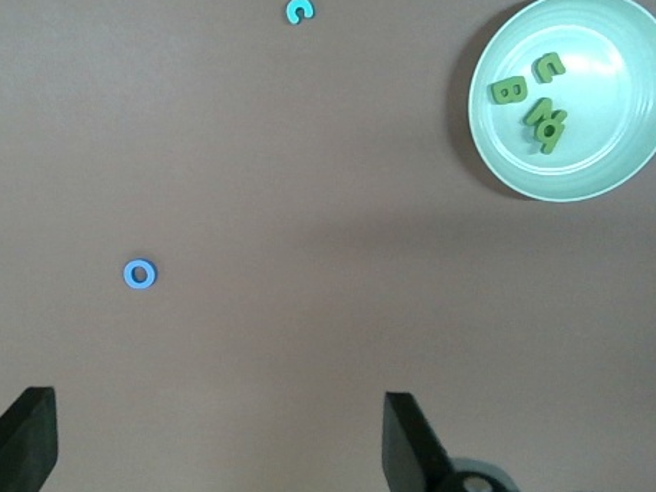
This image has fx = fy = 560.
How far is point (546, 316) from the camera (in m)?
0.60
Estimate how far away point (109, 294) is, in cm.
59.7
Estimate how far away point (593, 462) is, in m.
0.63
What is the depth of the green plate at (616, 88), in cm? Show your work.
True size ≈ 19.7 cm
Edges: (495, 173), (652, 16)
Size in the image = √((652 − 495)² + (173 − 16)²) = 222 px
Depth = focal length × true size ÷ size in the image = 560 × 19.7 ÷ 222 = 49.7 cm
